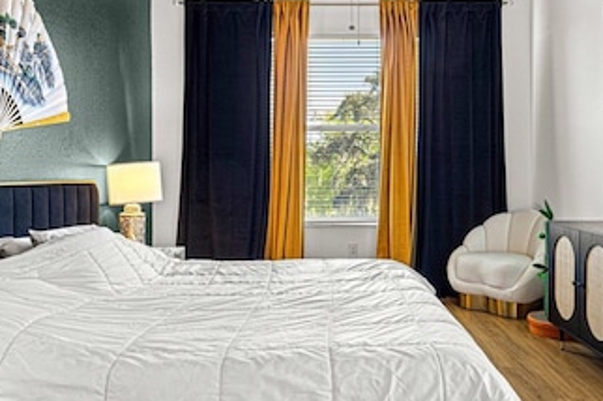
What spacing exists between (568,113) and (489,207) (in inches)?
41.5

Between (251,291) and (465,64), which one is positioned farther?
(465,64)

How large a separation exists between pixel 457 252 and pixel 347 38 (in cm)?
200

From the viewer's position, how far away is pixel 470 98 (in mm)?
5140

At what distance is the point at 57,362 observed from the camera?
1.83 metres

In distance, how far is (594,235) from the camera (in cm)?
310

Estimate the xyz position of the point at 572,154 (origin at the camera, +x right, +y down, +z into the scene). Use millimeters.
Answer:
(1921, -328, 4365)

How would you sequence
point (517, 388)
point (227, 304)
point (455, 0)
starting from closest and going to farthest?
1. point (227, 304)
2. point (517, 388)
3. point (455, 0)

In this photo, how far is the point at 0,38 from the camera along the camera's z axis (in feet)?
8.88

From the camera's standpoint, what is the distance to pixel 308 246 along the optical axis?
5411mm

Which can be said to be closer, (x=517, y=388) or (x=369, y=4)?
(x=517, y=388)

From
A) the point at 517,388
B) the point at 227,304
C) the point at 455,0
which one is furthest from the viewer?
the point at 455,0

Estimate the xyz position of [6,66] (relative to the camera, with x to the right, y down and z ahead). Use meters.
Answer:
(-1.27, -0.58, 2.76)

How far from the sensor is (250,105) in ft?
17.1

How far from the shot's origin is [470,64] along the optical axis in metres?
5.14

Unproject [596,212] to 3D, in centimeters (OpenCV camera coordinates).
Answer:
(188, 7, 393)

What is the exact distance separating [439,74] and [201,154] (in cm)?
208

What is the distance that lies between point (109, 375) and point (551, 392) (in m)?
2.10

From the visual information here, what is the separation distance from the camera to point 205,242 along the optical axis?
5.25 meters

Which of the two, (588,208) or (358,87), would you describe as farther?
(358,87)

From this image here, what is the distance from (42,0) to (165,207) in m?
2.43

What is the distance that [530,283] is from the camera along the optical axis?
4.28 meters

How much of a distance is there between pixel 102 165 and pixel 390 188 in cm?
230
